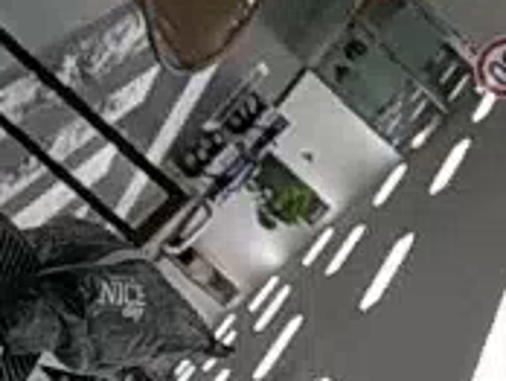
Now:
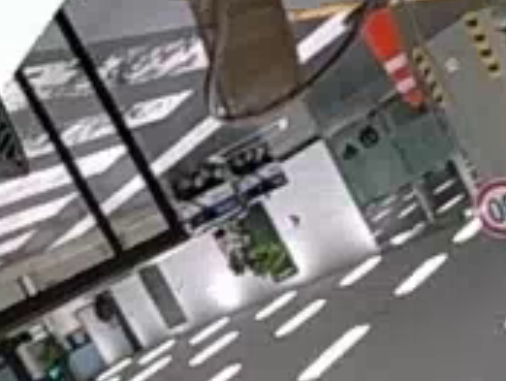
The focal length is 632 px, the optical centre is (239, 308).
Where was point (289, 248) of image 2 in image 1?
[312, 187]
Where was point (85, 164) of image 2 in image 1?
[83, 174]
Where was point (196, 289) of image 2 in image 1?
[238, 259]
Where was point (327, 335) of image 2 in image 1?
[375, 257]
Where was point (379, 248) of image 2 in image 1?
[402, 155]
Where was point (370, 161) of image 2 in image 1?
[365, 74]
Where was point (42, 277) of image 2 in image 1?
hidden
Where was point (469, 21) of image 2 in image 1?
out of view
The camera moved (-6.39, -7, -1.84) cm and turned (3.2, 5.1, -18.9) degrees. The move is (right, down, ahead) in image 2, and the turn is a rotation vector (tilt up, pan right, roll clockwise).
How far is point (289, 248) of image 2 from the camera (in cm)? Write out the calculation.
Same point in image 1: (312, 187)
Lens distortion: small
With the camera's turn undone = (312, 187) rotated by (-3.2, -5.1, 18.9) degrees = (285, 244)
Disparity in x = 285 - 289 = -4 px, too small to triangulate
Estimated depth ≈ 1008.1 cm
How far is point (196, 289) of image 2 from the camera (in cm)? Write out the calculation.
Same point in image 1: (238, 259)
Lens distortion: small
With the camera's turn undone = (238, 259) rotated by (-3.2, -5.1, 18.9) degrees = (193, 287)
Disparity in x = 193 - 196 = -3 px, too small to triangulate
Estimated depth ≈ 1020.4 cm
